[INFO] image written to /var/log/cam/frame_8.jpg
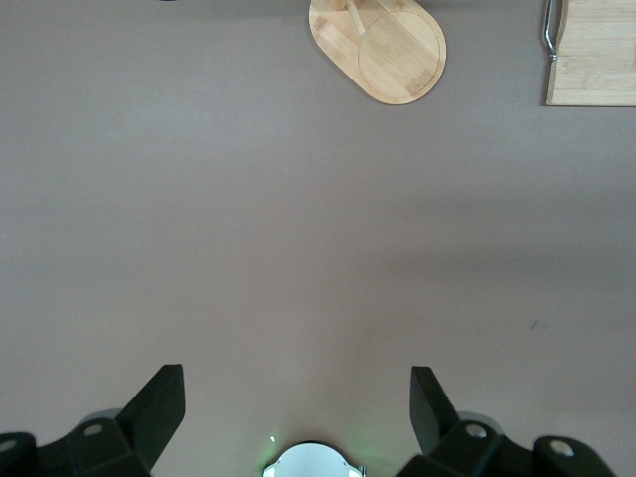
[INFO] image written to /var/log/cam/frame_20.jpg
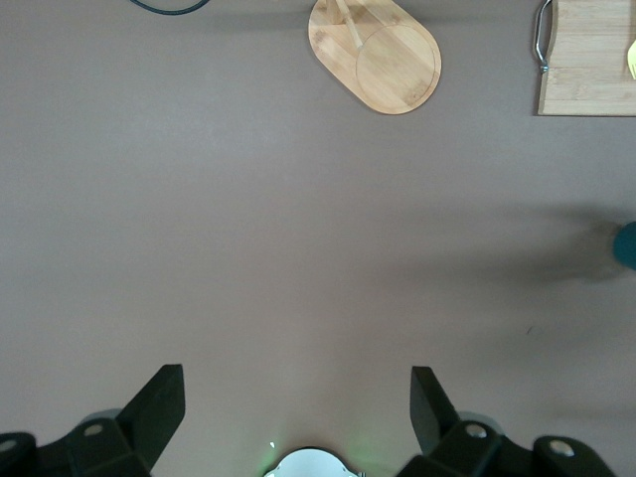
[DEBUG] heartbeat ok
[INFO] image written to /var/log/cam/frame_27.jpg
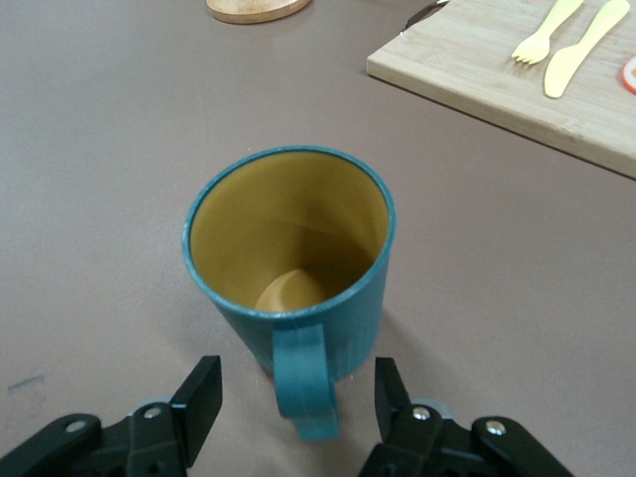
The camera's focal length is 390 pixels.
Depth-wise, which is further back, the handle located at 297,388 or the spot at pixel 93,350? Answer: The spot at pixel 93,350
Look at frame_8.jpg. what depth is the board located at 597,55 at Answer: 54.5 centimetres
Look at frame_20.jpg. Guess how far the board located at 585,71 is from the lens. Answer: 56.5 centimetres
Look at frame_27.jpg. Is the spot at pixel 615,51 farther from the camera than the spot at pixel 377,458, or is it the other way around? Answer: The spot at pixel 615,51
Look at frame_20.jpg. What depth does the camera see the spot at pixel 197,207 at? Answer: 65.0 centimetres
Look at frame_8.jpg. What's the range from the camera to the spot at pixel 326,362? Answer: 69.6 centimetres
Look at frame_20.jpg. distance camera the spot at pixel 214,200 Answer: 64.6 centimetres
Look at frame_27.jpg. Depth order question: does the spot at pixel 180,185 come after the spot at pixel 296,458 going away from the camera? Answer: Yep
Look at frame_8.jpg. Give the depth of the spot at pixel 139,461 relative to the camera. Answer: 8.6 centimetres
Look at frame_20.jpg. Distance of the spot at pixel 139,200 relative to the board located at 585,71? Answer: 72.9 centimetres
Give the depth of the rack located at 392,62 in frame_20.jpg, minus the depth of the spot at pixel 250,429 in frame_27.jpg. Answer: 38.6 centimetres
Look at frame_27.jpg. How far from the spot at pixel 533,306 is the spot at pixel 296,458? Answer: 15.4 centimetres
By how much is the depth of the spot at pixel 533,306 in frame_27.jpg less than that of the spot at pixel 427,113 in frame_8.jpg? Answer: 36.9 centimetres
